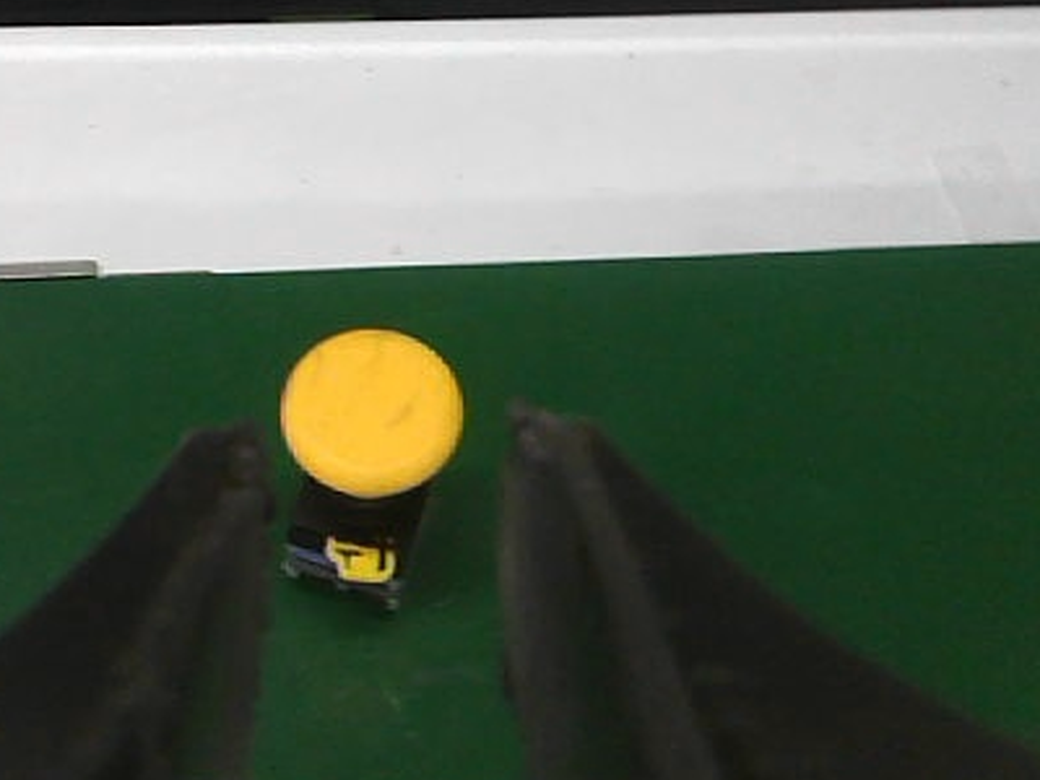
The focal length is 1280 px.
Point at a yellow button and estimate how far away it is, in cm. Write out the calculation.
Pixel: (370, 401)
Edges: (282, 414), (461, 414)
Size in pixels = 461 - 282 = 179 px
Real size ≈ 3.9 cm
Distance = focal length * real size / size in pixels = 1280 * 3.9 / 179 = 27.9 cm
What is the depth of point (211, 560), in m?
0.085
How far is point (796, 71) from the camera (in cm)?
53.0
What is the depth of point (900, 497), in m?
0.347
